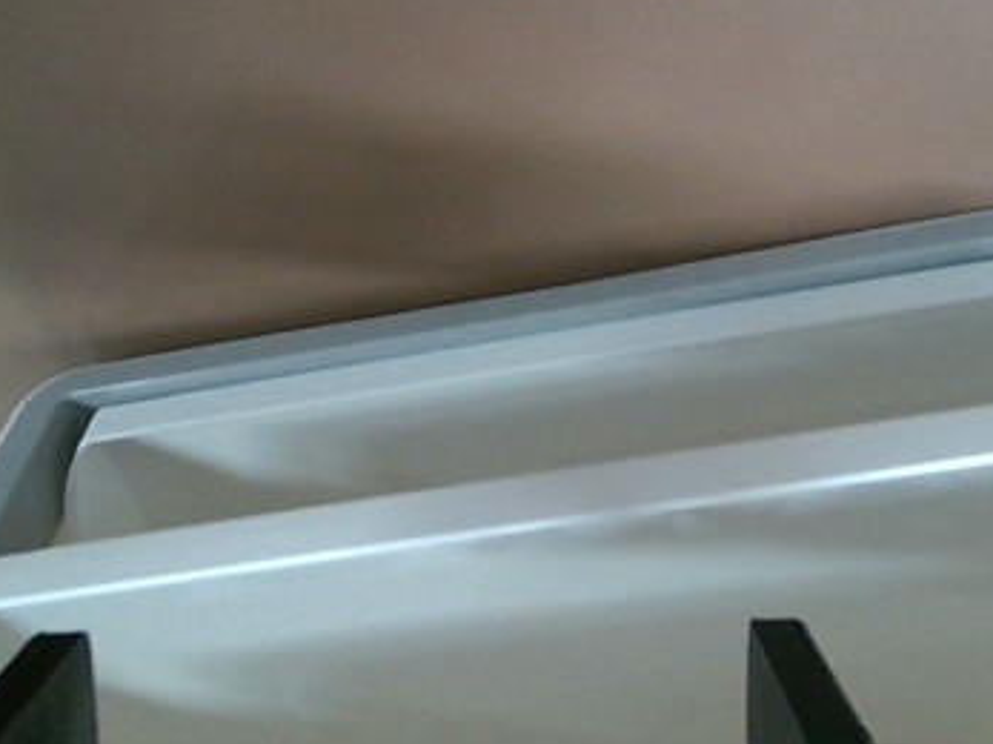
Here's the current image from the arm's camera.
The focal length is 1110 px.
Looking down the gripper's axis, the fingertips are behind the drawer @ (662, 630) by 0.036 m.
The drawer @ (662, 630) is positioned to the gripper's right.
